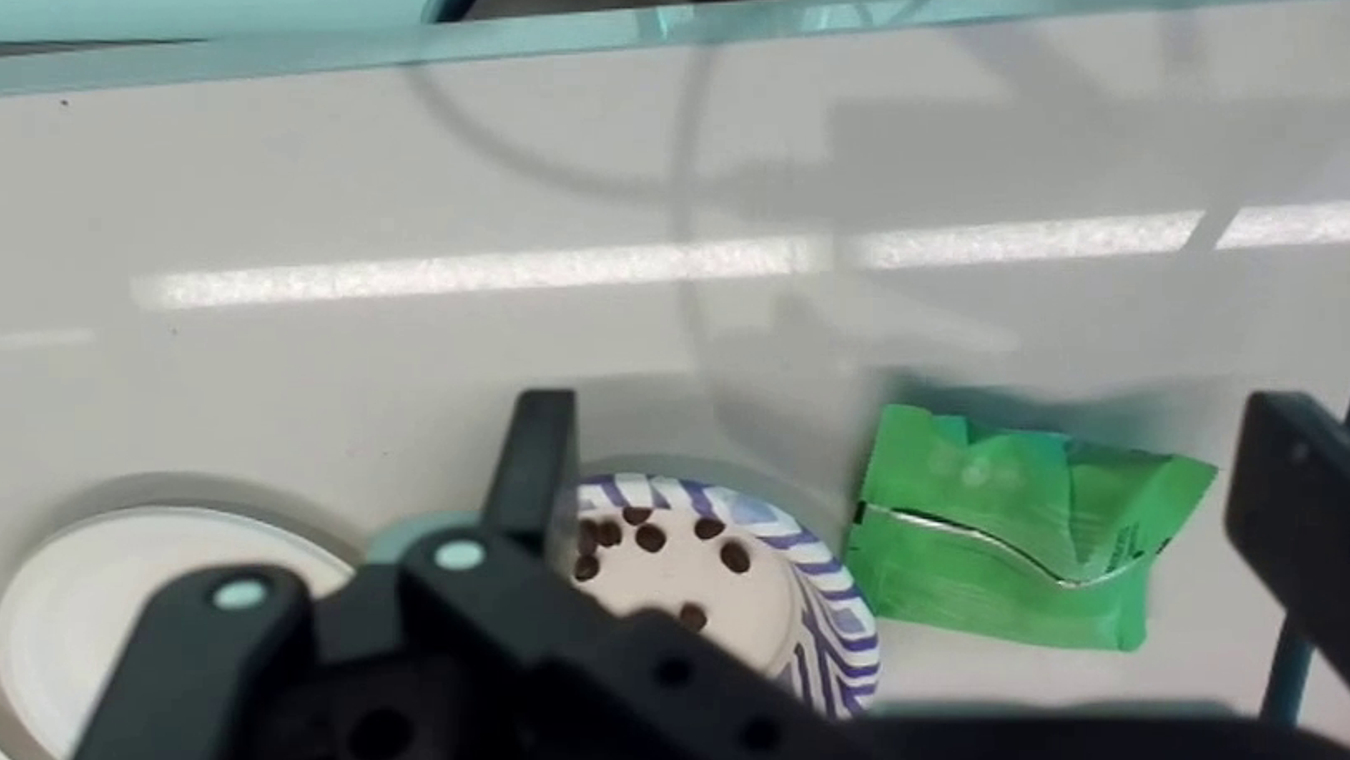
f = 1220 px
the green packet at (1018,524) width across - 3.5 in
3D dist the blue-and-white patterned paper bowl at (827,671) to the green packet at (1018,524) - 3.1 in
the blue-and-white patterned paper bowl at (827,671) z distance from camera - 15.3 in
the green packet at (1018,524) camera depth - 14.4 in
